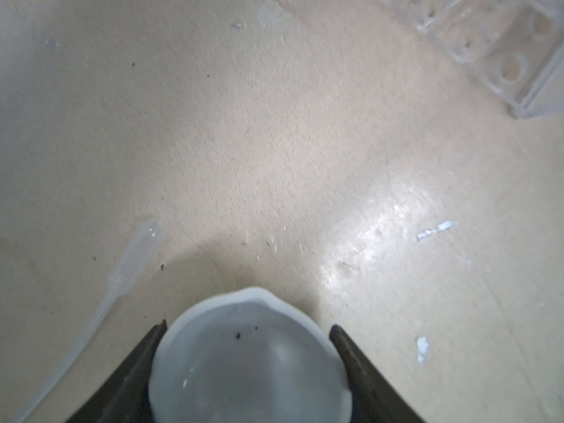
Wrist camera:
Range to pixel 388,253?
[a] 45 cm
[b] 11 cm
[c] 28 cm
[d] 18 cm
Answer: b
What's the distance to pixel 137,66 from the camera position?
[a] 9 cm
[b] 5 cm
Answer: a
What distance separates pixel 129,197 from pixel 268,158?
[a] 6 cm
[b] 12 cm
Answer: a
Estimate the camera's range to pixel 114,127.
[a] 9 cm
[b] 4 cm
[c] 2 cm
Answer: a
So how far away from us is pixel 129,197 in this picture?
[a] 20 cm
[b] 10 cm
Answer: b
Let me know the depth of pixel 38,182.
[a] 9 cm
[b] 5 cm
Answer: a
